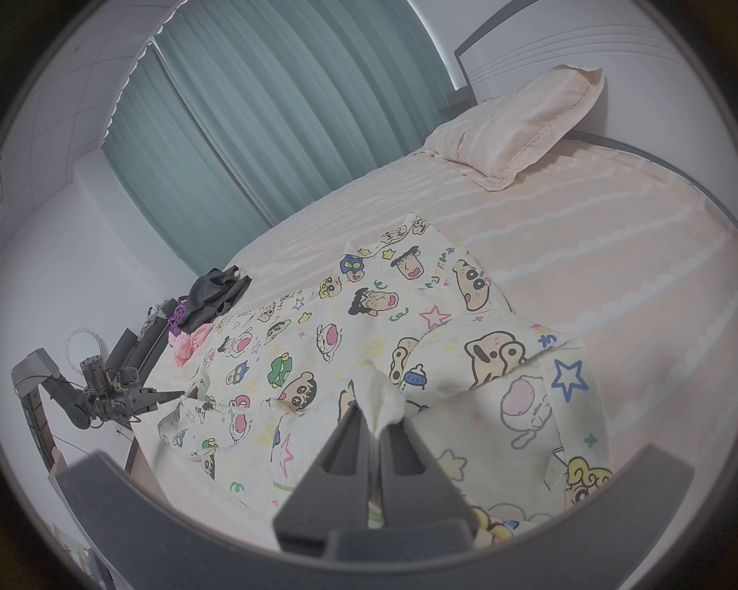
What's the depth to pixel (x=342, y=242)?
16.5 inches
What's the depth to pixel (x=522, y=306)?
5.7 inches
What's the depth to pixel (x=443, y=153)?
20.4 inches
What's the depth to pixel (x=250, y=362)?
11.0 inches
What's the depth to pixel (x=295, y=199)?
58.4 inches
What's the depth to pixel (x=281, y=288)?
16.3 inches
